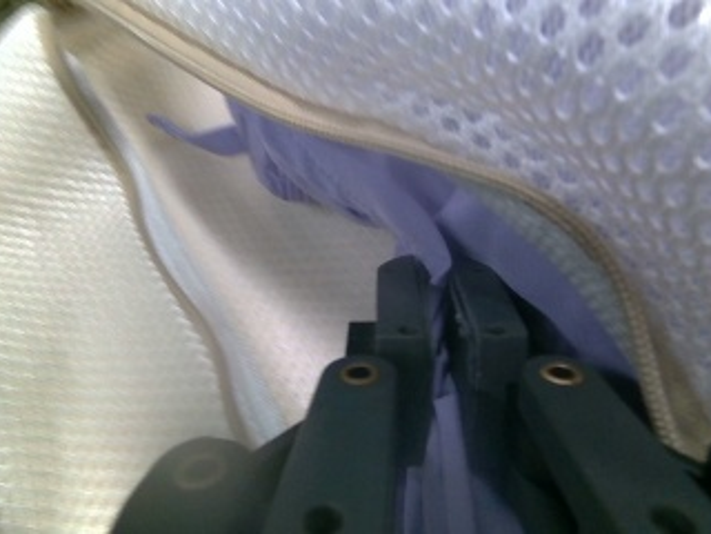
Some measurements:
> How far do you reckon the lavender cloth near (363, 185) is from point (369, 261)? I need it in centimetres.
2.2 cm
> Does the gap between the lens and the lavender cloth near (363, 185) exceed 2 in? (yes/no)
Yes
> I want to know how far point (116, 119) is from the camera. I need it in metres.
0.174 m
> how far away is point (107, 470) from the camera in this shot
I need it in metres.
0.124 m
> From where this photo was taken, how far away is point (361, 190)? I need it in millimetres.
108 mm
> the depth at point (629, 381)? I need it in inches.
3.0 in
